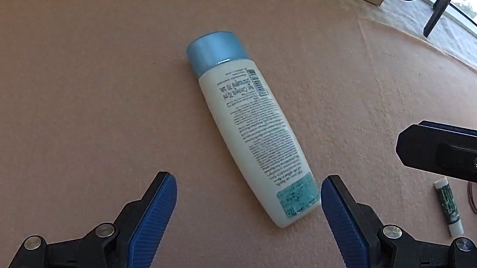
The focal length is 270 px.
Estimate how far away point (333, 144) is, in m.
0.214
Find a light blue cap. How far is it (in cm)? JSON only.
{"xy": [212, 49], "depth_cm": 18.8}
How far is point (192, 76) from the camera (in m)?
0.204
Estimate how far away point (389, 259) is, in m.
0.062
